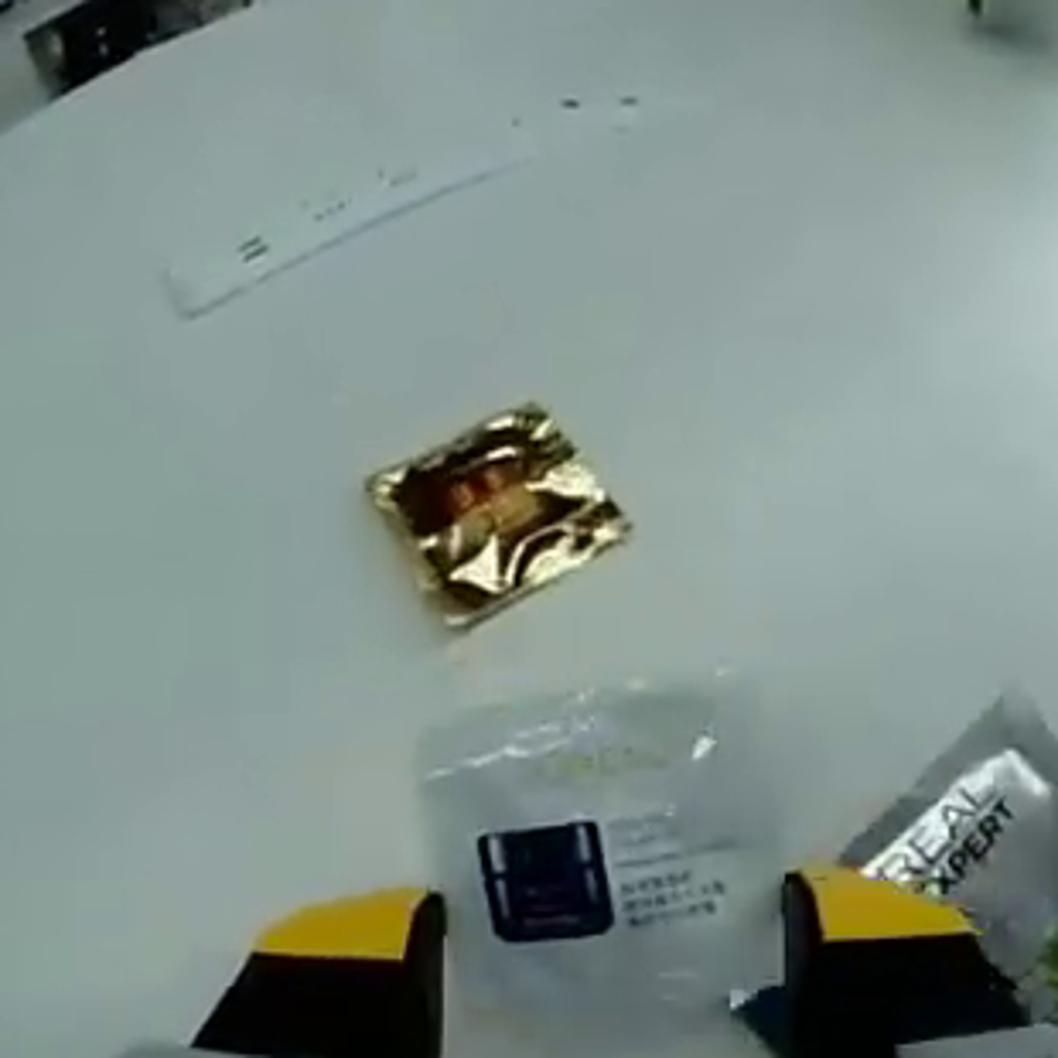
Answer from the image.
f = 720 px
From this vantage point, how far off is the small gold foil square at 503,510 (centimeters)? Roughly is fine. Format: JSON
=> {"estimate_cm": 22}
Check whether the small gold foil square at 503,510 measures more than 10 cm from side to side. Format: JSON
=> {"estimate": false}
